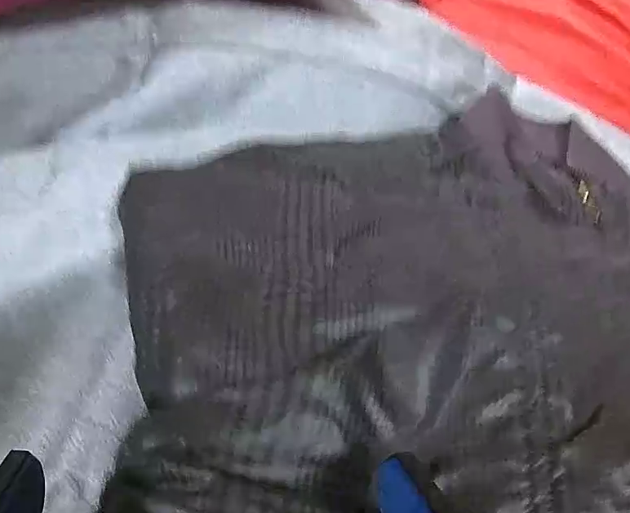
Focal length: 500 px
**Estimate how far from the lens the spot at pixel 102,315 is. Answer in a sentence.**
The depth is 18.9 cm.

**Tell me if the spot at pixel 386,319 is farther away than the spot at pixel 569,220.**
no

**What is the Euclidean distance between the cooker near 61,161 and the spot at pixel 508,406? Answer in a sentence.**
No cooker in view, so I can't say.

